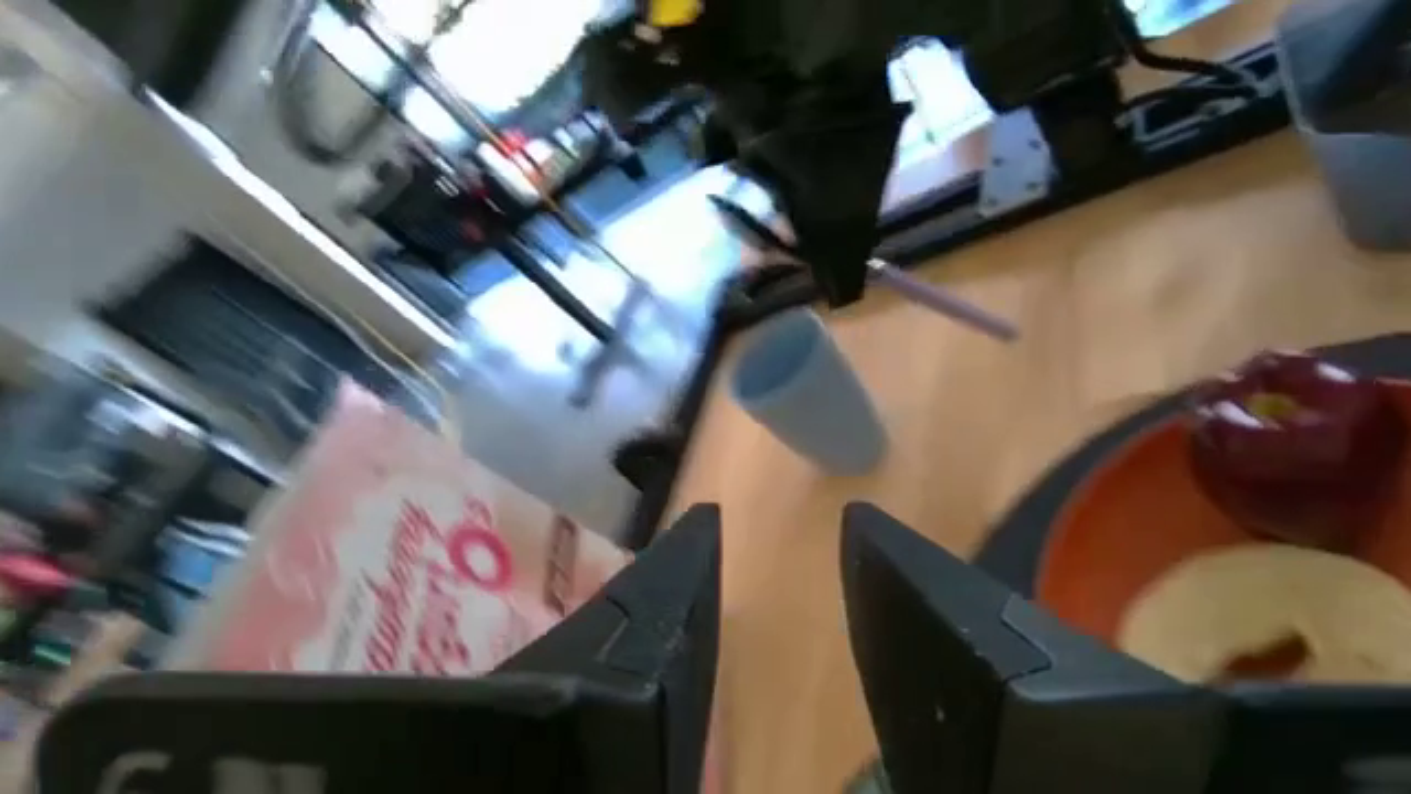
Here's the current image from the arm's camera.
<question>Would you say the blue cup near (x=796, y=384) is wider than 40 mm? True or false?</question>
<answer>True.</answer>
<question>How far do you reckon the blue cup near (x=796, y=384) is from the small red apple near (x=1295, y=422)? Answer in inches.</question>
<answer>9.6 in.</answer>
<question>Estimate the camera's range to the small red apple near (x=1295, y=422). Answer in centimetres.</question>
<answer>25.2 cm.</answer>
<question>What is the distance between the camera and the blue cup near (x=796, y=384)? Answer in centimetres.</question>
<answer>43.7 cm.</answer>
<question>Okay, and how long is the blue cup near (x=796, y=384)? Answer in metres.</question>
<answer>0.123 m.</answer>
